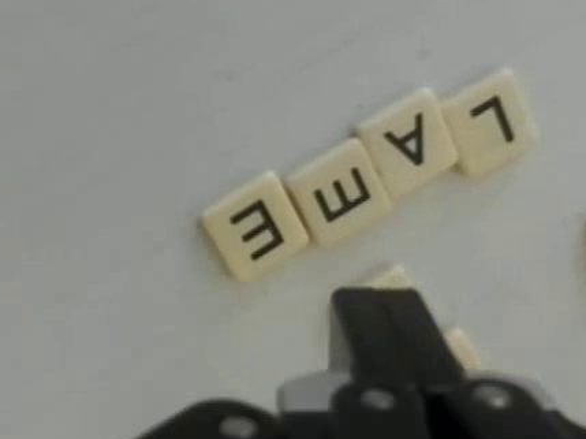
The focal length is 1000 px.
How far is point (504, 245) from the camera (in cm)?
23.5
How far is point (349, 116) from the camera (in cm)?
21.8
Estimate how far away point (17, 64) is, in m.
0.197
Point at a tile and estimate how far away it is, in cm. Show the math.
Pixel: (409, 145)
Edges: (390, 105), (432, 179)
Span in the image = sqrt((432 - 390)**2 + (179 - 105)**2) = 85 px
Real span ~ 1.9 cm
Distance from the camera = focal length * real span / span in the image = 1000 * 1.9 / 85 = 22.4 cm
